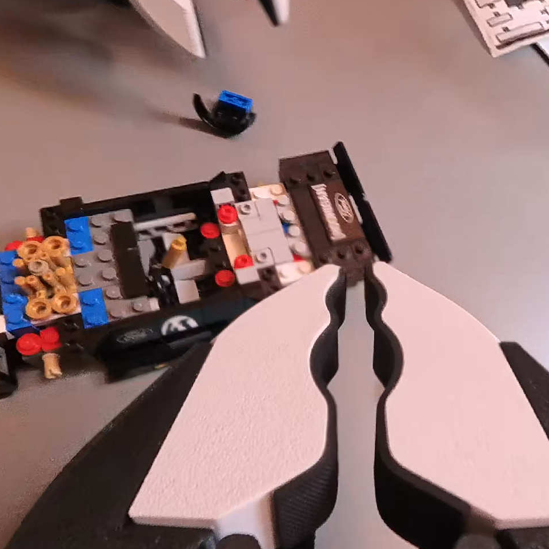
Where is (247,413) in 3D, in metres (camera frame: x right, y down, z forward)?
(-0.003, 0.024, 0.080)

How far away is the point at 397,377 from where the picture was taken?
85 millimetres

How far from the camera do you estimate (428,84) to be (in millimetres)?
273

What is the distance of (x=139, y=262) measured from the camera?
0.621ft

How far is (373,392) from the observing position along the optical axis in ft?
0.63

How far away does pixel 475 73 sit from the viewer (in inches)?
10.93

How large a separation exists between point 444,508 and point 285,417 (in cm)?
3.0

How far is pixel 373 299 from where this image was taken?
11.4cm

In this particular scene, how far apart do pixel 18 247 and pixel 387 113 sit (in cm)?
19.2

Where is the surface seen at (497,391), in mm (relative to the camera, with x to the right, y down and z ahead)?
(41, 21, 76)

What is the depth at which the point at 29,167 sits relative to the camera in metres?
0.24

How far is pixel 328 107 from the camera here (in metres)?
0.26

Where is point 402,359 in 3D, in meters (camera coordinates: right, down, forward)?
(0.026, 0.017, 0.087)

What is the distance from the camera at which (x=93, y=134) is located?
24.9 centimetres
